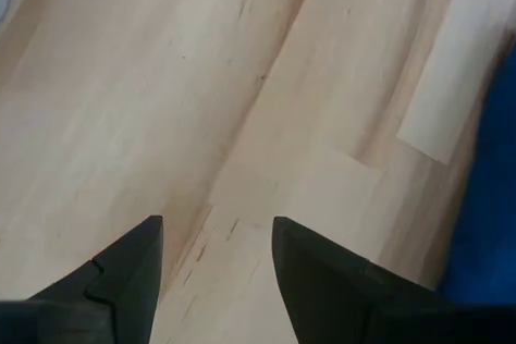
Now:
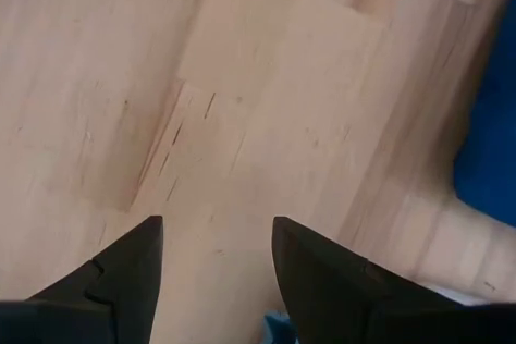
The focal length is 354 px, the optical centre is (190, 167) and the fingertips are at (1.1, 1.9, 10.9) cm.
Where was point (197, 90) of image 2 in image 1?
[223, 215]
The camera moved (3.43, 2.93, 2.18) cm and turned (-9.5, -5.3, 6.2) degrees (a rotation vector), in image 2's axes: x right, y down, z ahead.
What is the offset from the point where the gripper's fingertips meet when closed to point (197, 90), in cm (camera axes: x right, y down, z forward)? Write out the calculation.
Same point in image 1: (223, 215)
Lens distortion: small
With the camera's turn undone = (223, 215) rotated by (9.5, 5.3, -6.2) degrees = (258, 151)
Parallax in x = 258 - 197 = 61 px
Pixels from centre = 258 - 190 = 68 px
Depth = (focal length * move right - pixels from centre * move ahead) / parallax = (354 * 3.43 - 68 * 2.18) / 61 = (1214.22 - 148.24) / 61 = 1065.98 / 61 = 17.5 cm
Right of the camera = (x - centre x) * depth / focal length = (197 - 190) * 17.5 / 354 = 0.3 cm
Down from the camera = (y - centre y) * depth / focal length = (90 - 167) * 17.5 / 354 = -3.8 cm
Offset = (right, down, depth) - fingertips = (0.3, -3.8, 17.5) - (1.1, 1.9, 10.9) = (-0.8, -5.7, 6.6) cm
Between the fingers? no
